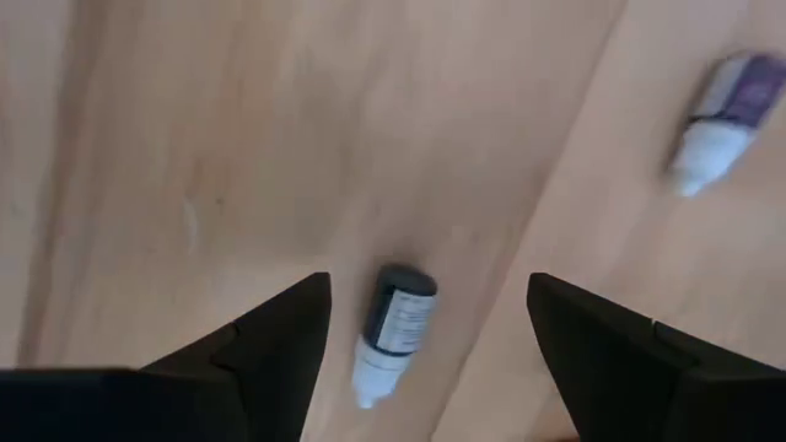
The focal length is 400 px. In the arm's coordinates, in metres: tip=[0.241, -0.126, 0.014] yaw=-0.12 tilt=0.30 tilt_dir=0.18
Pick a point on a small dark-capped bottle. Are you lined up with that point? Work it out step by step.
Small dark-capped bottle: at (396, 332)
Where the gripper would land: (412, 270)
Gap right in the image ≈ -0.007 m
Gap up in the image ≈ -0.018 m
Image right, in the arm's axes = (cos(yaw), sin(yaw)) = (cos(-0.12), sin(-0.12)) = (0.993, -0.120)
Image up, in the arm's axes = (-sin(yaw), cos(yaw)) = (0.120, 0.993)
Move = gap right × image right + gap up × image up = -0.007 × (0.993, -0.120) + (-0.018) × (0.120, 0.993) = (-0.009, -0.017) m
Target = tip + move = (0.241, -0.126) + (-0.009, -0.017) = (0.232, -0.143) m
Distance to move = √((-0.009)² + (-0.017)²) = 0.019 m
Lined up (within 0.02 m)? 0.019 < 0.02, so yes
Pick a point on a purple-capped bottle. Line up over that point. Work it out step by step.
Purple-capped bottle: at (715, 123)
Where the gripper would land: (412, 270)
Gap right in the image ≈ 0.104 m
Gap up in the image ≈ 0.045 m
Image right, in the arm's axes = (cos(yaw), sin(yaw)) = (cos(-0.12), sin(-0.12)) = (0.993, -0.120)
Image up, in the arm's axes = (-sin(yaw), cos(yaw)) = (0.120, 0.993)
Move = gap right × image right + gap up × image up = 0.104 × (0.993, -0.120) + 0.045 × (0.120, 0.993) = (0.109, 0.032) m
Target = tip + move = (0.241, -0.126) + (0.109, 0.032) = (0.350, -0.094) m
Distance to move = √(0.109² + 0.032²) = 0.114 m
Lined up already (within 0.02 m)? 0.114 ≥ 0.02, so no
